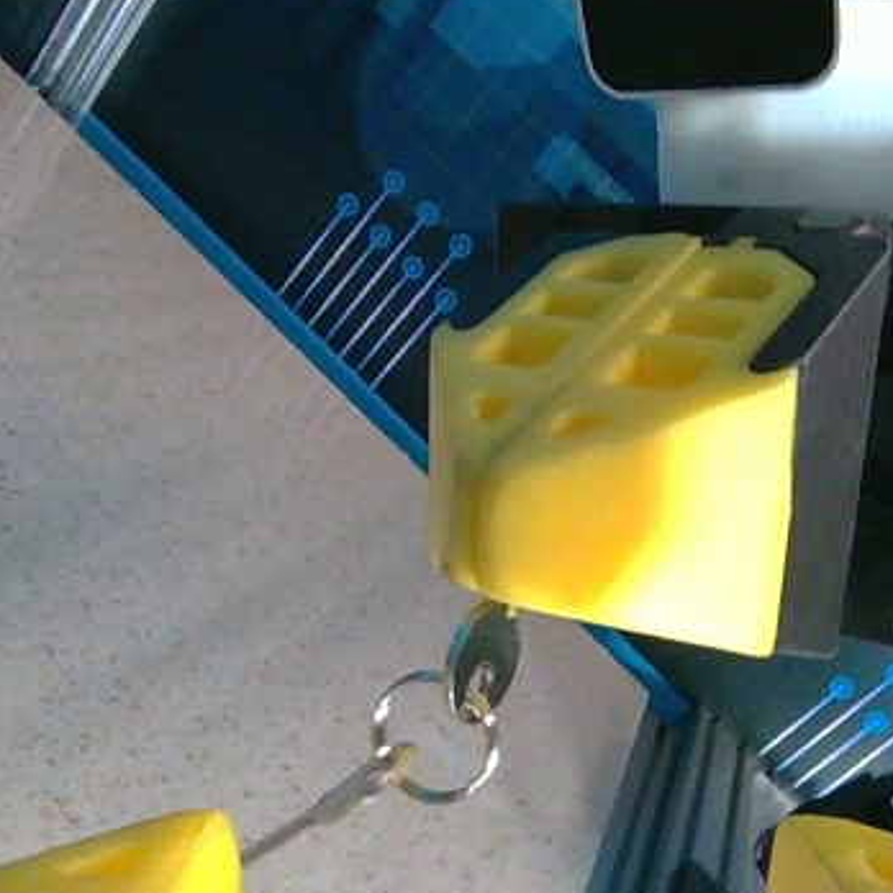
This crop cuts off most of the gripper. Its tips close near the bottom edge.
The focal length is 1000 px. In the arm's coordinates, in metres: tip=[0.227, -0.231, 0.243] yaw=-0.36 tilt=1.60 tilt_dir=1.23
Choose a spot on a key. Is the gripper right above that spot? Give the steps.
Key: at (304, 822)
Spot straight below the gripper: below the image
Error right in the image ≈ 0.074 m
Error up in the image ≈ 0.233 m
Image right, in the arm's axes = (cos(yaw), sin(yaw)) = (cos(-0.36), sin(-0.36)) = (0.936, -0.352)
Image up, in the arm's axes = (-sin(yaw), cos(yaw)) = (0.352, 0.936)
Move = error right × image right + error up × image up = 0.074 × (0.936, -0.352) + 0.233 × (0.352, 0.936) = (0.151, 0.192) m
New position = tip + move = (0.227, -0.231) + (0.151, 0.192) = (0.378, -0.039) m
Distance to move = √(0.151² + 0.192²) = 0.244 m
Lined up (within 0.02 m)? 0.244 ≥ 0.02, so no
